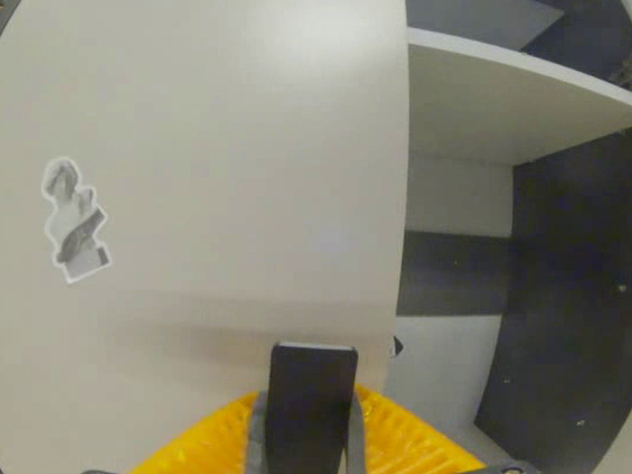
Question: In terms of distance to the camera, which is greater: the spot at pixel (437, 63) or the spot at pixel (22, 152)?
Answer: the spot at pixel (437, 63)

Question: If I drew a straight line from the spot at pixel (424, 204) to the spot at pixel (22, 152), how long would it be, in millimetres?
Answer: 460 mm

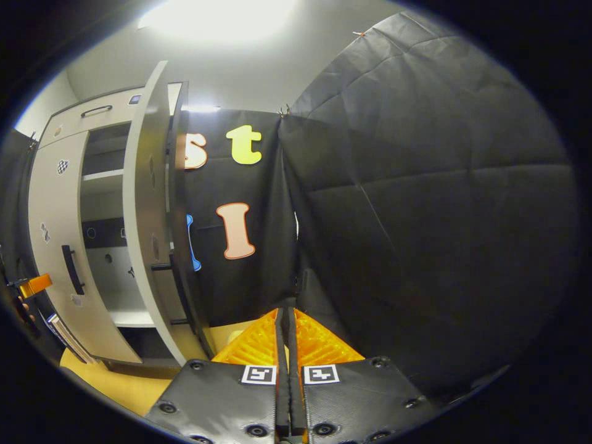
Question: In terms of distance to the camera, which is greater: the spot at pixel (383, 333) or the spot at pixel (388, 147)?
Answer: the spot at pixel (383, 333)

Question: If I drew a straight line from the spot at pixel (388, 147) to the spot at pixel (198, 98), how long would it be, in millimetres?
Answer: 1126 mm

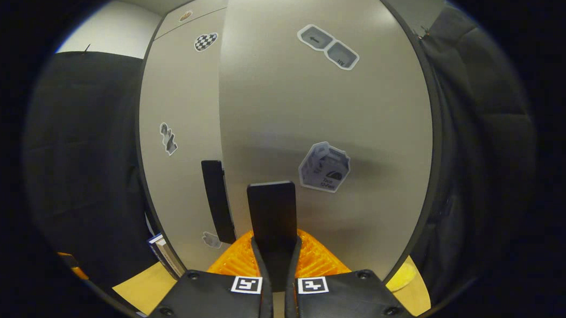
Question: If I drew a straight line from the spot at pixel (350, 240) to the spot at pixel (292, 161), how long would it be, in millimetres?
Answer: 118 mm

